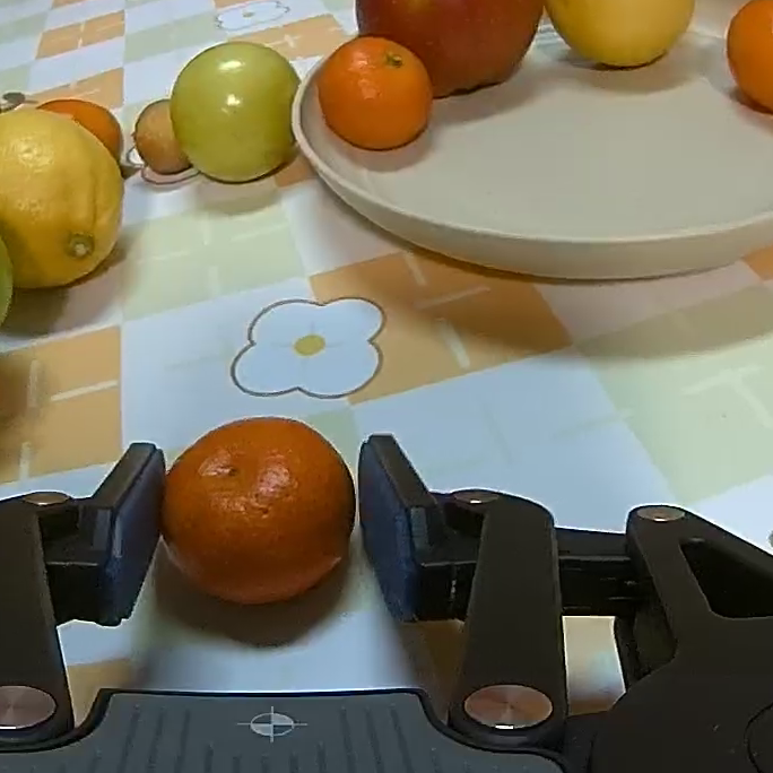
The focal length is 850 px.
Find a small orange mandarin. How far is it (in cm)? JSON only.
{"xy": [258, 509], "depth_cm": 12.2}
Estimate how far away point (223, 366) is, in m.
0.21
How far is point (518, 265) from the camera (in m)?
0.19
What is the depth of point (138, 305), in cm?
24.6
